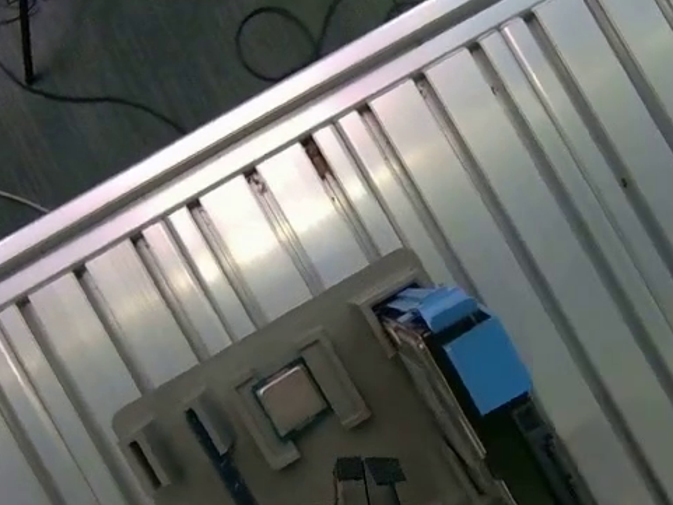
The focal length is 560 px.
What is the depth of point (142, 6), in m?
1.191
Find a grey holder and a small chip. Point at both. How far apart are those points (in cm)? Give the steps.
Grey holder: pixel (361, 295), depth ~ 32.2 cm
Small chip: pixel (290, 399), depth ~ 31.8 cm
Difference in the image plane ~ 7.2 cm
Depth difference = 32.2 - 31.8 = 0.4 cm
Straight-line distance = sqrt(difference in the image plane**2 + depth difference**2) = sqrt(7.2**2 + 0.4**2) = 7.2 cm
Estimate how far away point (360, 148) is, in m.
0.342
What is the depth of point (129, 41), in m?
1.190
